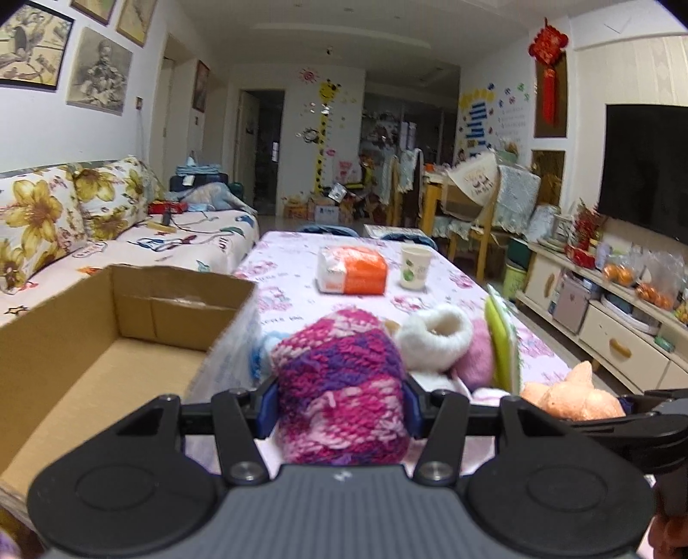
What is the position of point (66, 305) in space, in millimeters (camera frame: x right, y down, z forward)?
(-257, 2, 218)

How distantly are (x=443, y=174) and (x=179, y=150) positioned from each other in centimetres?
211.0

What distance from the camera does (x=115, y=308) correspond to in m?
0.30

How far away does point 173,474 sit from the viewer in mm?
53

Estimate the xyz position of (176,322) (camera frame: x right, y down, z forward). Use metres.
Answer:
(-0.178, 0.021, 0.313)

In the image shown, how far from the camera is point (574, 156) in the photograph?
1319 millimetres

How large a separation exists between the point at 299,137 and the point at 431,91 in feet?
6.52

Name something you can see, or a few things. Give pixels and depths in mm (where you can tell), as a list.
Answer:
- floral sofa (64, 215)
- paper cup (415, 266): 564 mm
- orange-and-white tissue pack (352, 271): 514 mm
- TV cabinet (602, 318): 978 mm
- open cardboard box (129, 343): 312 mm

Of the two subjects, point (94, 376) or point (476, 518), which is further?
point (94, 376)

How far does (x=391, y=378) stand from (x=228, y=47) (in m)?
3.69

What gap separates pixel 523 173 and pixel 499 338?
68.85 inches

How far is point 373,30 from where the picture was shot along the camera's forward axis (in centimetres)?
212.2

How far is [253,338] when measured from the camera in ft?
0.93

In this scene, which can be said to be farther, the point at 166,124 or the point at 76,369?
the point at 166,124

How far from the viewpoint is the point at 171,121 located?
6.992 feet

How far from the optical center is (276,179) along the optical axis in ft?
12.46

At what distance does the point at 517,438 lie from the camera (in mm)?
69
